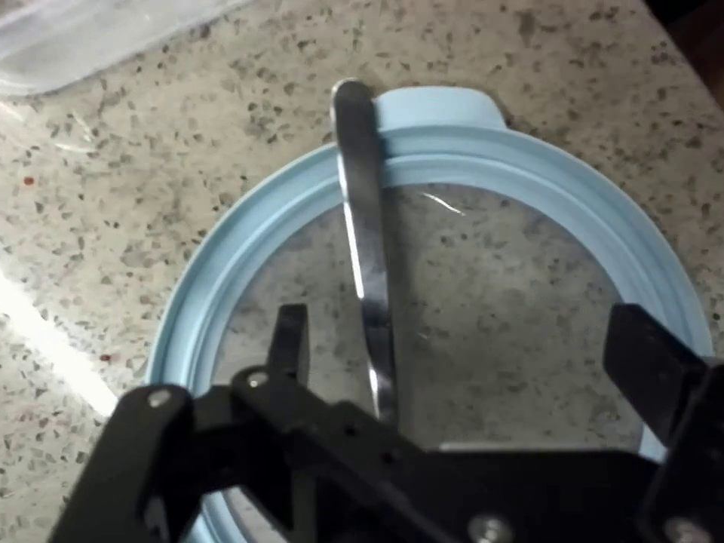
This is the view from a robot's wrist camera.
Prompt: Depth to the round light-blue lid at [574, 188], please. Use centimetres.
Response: 18.5

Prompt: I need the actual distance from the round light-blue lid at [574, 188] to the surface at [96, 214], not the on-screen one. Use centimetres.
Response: 15.6

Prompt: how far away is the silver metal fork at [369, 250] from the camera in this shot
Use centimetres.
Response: 17.5

